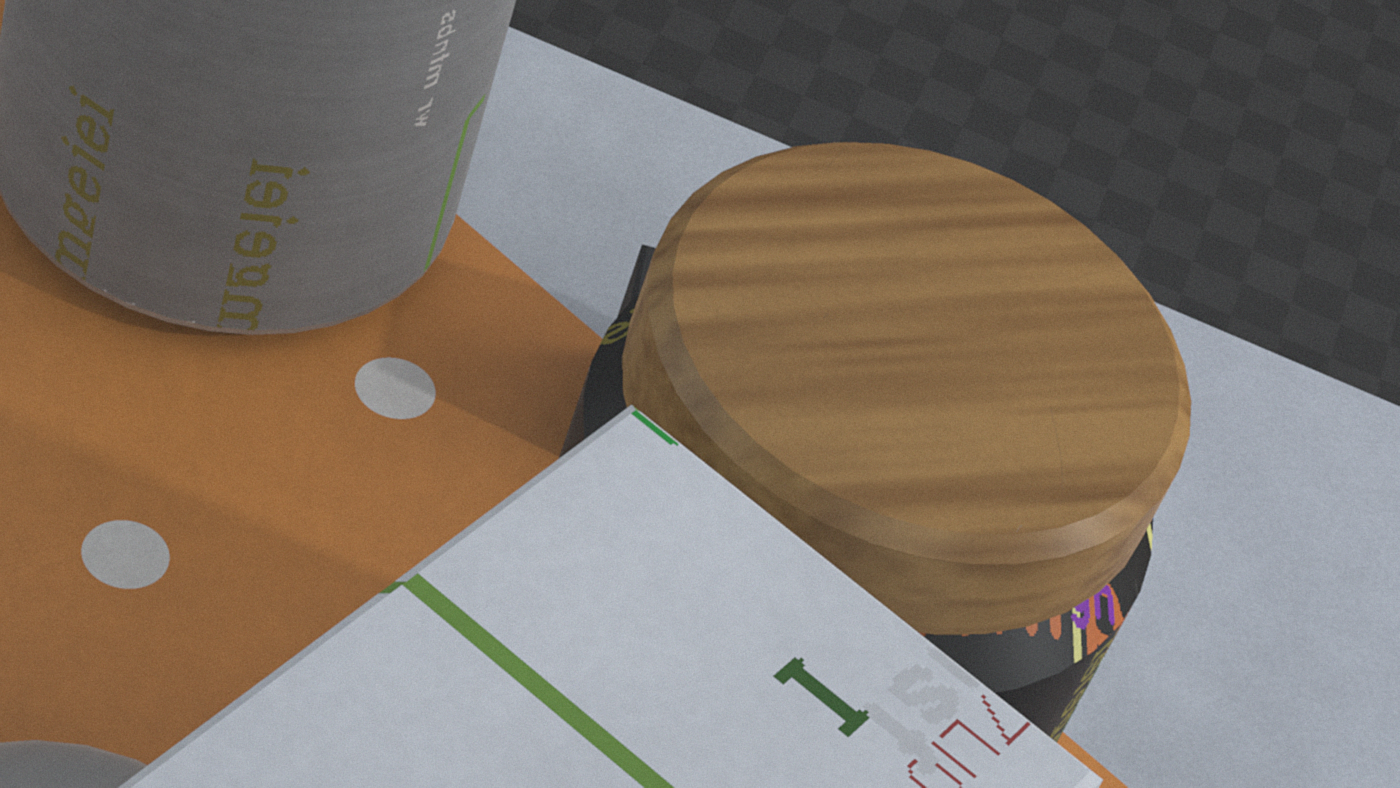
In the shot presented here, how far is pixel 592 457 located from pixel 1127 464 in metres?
0.126

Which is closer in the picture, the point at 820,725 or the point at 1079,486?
the point at 820,725

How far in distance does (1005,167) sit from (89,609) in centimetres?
112.2

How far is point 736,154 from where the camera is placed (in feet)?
1.654

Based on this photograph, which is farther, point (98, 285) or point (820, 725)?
point (98, 285)

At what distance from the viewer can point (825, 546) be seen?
31.6 cm

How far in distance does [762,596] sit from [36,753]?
15.3 cm

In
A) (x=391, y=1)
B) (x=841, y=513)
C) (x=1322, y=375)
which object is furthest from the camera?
(x=1322, y=375)

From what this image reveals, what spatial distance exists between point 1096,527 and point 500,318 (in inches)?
6.43

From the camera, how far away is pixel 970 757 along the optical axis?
202 mm

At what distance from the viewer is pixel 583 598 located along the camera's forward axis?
202mm

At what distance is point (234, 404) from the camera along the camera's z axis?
0.445 meters

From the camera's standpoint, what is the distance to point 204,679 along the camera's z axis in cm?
41.4

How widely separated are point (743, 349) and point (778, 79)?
3.923 ft

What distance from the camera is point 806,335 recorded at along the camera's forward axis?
0.327m

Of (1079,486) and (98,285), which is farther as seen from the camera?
(98,285)

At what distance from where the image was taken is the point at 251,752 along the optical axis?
0.189 metres

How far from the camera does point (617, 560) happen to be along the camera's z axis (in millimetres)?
205

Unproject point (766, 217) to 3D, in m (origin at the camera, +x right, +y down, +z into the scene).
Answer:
(0.007, -0.018, 0.337)

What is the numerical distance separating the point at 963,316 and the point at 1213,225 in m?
1.205

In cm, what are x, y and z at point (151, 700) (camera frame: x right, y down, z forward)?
(-6.7, 3.8, 41.0)

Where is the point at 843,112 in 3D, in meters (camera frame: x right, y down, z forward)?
(0.065, -0.127, 1.507)

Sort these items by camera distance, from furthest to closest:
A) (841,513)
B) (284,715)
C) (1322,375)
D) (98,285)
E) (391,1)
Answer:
1. (1322,375)
2. (98,285)
3. (391,1)
4. (841,513)
5. (284,715)
